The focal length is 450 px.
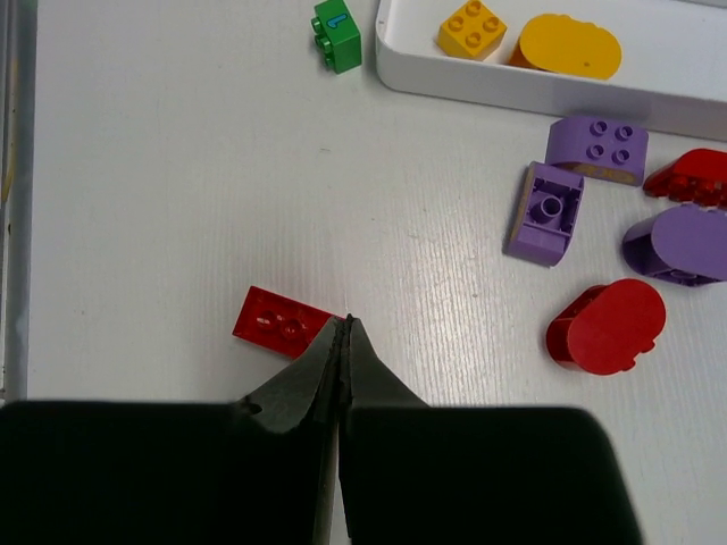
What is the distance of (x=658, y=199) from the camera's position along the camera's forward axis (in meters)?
0.29

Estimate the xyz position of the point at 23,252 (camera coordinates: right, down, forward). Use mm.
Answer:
(-236, -18, 305)

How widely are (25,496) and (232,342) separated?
0.864 ft

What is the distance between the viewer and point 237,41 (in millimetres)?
315

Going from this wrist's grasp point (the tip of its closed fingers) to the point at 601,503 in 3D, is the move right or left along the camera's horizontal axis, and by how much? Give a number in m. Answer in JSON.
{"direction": "right", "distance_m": 0.022}

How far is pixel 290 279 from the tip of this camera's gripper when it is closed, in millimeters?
147

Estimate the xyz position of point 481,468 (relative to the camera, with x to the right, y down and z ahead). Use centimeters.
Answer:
(0.8, 1.3, 3.1)

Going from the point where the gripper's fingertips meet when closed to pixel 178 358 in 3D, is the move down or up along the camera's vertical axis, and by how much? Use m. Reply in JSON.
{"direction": "down", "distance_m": 0.034}

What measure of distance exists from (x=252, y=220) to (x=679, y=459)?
12.10 inches

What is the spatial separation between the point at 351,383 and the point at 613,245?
262 mm

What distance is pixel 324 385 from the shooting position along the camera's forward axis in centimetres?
9.0

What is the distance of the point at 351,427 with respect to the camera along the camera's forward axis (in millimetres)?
33

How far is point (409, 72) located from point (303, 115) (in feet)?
0.25

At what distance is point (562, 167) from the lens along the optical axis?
29.0cm

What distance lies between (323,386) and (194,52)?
31.1 cm

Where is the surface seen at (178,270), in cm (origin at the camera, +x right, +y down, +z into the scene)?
(-12.2, -0.5, 29.2)

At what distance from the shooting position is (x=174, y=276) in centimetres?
29.2

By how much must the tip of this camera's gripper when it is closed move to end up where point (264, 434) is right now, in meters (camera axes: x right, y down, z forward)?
(-0.003, -0.002, -0.108)

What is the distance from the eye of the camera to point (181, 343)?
285mm

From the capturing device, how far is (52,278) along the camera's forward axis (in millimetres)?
293

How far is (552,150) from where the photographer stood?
0.29 meters

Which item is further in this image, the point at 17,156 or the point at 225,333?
the point at 17,156

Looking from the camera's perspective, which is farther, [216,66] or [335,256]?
[216,66]

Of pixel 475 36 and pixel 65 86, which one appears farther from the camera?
pixel 65 86

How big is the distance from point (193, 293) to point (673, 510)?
1.068 feet
